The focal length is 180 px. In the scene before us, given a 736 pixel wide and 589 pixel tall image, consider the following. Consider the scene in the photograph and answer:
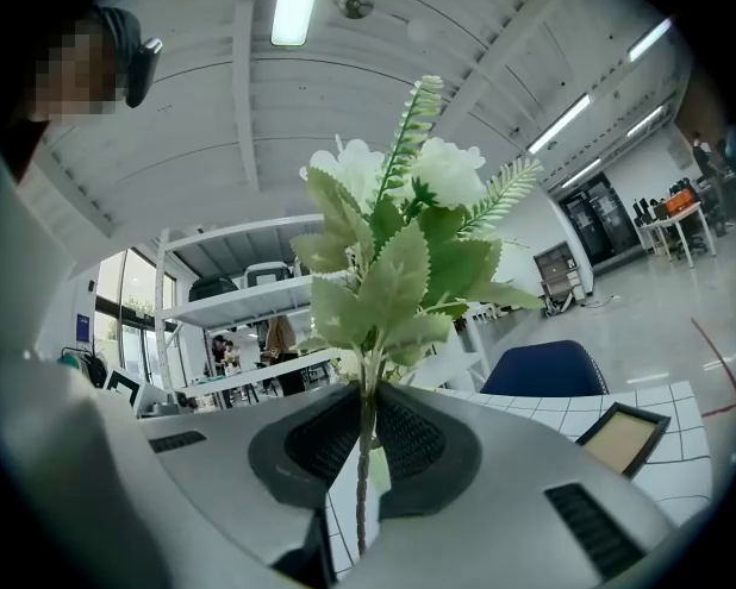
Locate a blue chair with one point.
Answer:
[544, 373]

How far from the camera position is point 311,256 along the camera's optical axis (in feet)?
0.327

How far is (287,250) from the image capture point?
1.383 m

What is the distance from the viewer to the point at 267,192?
1.678m

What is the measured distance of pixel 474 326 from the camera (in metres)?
1.278

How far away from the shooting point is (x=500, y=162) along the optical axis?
7.325 ft

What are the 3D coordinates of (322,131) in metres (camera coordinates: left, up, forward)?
(0.446, 1.589, 1.365)

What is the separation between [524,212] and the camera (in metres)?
2.867

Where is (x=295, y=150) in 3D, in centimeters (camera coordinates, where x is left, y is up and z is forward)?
(73.2, 146.6, 146.6)

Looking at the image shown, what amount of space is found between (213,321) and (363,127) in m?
2.236

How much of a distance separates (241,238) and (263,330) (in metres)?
0.886

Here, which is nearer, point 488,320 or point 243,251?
point 243,251

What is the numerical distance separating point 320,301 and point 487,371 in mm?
1608

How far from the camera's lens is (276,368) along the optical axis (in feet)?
2.614

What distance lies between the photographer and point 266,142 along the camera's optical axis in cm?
124.9

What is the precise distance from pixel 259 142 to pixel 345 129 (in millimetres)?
849

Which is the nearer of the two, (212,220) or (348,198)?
(348,198)

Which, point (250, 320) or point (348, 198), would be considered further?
point (250, 320)
